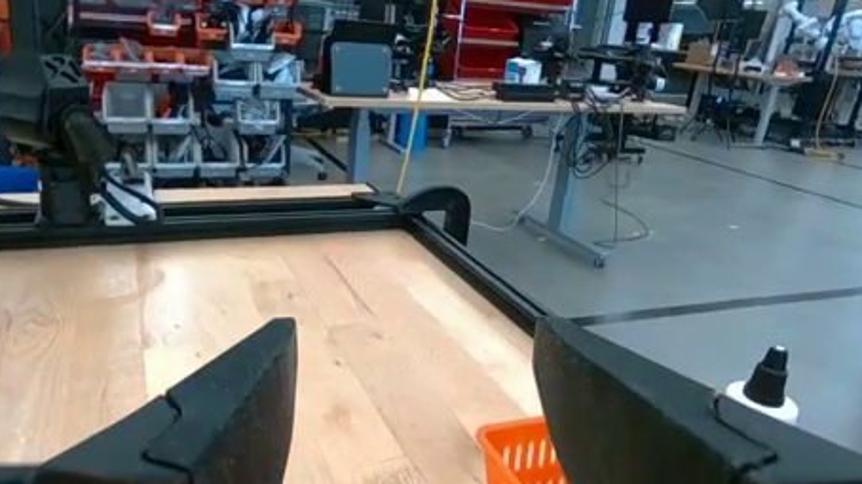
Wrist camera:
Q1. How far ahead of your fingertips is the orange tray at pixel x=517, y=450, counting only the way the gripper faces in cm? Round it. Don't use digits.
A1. Fifteen centimetres

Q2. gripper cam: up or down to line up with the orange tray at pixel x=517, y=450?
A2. Down

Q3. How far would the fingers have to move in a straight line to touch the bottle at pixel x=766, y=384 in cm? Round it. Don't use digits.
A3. Twenty-three centimetres

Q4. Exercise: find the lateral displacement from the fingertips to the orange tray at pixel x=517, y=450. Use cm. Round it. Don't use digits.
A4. Right seven centimetres

